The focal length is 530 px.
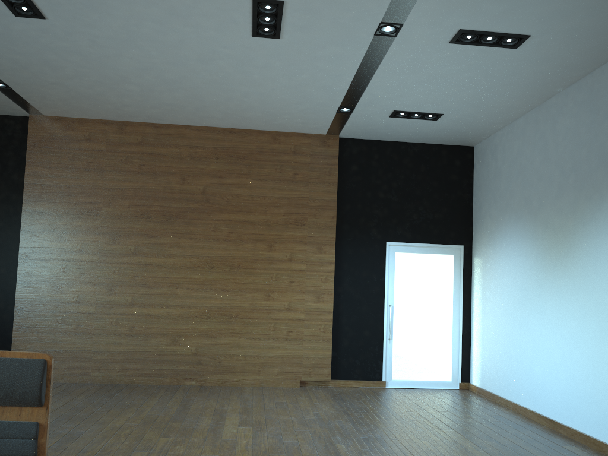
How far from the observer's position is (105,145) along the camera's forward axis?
24.6 feet

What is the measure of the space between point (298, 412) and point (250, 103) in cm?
381

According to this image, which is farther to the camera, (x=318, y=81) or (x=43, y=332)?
(x=43, y=332)

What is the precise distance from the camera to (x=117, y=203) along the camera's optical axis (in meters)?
7.46

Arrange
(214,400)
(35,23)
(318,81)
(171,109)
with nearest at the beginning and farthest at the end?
(35,23)
(318,81)
(214,400)
(171,109)

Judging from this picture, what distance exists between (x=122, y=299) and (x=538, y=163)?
572 centimetres

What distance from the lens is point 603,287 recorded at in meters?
5.01

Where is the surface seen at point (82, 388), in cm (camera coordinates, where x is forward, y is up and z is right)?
(687, -178, -289)

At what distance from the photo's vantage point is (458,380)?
7.88 metres

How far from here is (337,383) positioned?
7.67m

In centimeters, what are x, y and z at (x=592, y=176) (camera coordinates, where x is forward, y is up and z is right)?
(524, 75, 288)

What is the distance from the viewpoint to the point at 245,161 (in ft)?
25.2

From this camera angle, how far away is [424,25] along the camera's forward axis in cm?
452

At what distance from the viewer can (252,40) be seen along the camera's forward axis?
4.93m

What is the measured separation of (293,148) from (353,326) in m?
2.79

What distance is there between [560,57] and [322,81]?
2386 mm

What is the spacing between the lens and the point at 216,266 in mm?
7541

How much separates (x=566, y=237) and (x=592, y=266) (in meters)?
0.55

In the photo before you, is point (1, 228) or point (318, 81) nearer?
point (318, 81)

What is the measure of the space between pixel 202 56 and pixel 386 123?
9.48ft

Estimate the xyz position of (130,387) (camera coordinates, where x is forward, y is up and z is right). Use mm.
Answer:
(7070, -1816, -2335)

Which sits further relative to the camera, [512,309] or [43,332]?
[43,332]

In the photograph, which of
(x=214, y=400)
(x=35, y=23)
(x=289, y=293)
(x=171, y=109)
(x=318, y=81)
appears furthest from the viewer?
(x=289, y=293)
